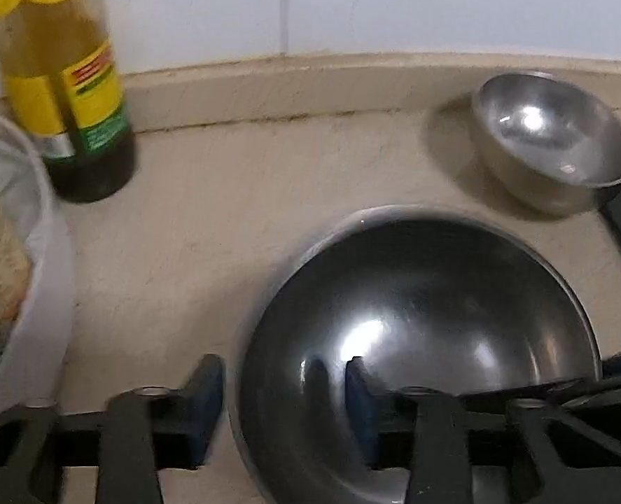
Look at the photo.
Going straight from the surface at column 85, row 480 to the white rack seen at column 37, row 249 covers 11 centimetres.
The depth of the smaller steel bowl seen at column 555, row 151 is 33 centimetres.
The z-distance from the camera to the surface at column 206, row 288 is 28 centimetres.
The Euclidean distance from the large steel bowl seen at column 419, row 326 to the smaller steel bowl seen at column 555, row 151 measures 23 centimetres.
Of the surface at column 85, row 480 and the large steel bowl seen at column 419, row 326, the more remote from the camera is the surface at column 85, row 480.
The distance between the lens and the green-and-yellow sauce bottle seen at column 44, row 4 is 21 centimetres.
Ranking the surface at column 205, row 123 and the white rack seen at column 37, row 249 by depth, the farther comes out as the surface at column 205, row 123.
